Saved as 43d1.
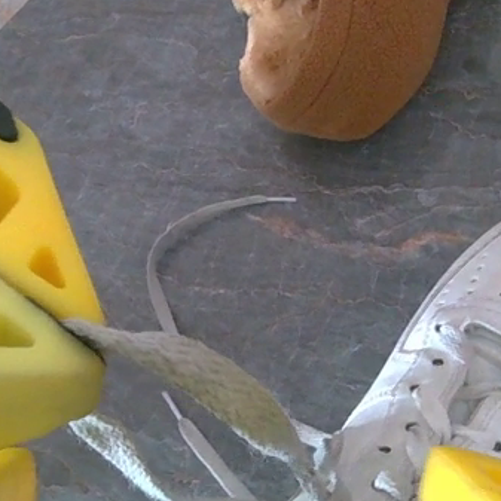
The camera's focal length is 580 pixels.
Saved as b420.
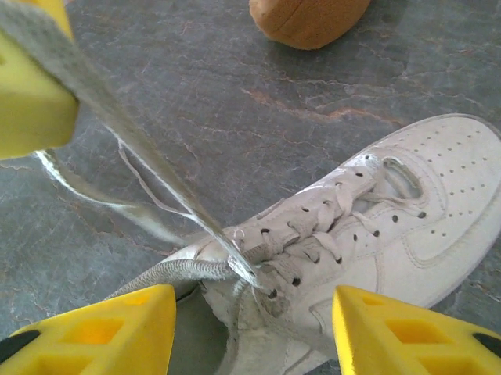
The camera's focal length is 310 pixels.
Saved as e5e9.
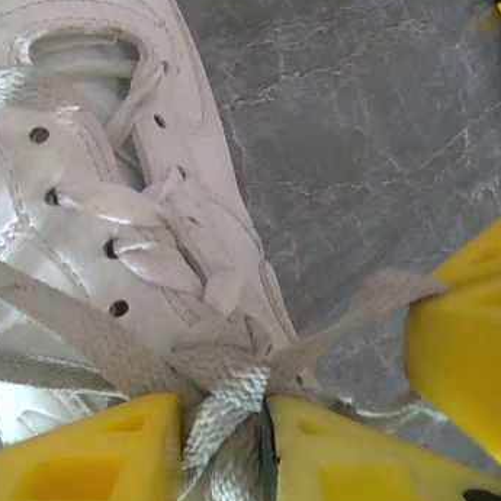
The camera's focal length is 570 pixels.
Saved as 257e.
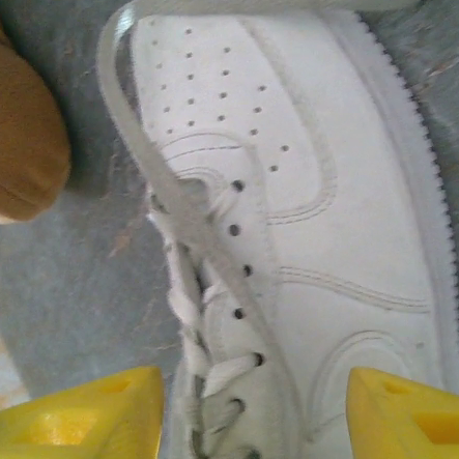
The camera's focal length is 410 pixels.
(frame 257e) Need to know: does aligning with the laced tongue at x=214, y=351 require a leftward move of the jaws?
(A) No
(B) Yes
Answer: B
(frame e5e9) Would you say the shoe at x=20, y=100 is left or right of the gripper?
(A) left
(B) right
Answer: A
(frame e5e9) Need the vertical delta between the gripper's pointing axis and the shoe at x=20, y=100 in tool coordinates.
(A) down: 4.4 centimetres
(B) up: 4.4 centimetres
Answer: B
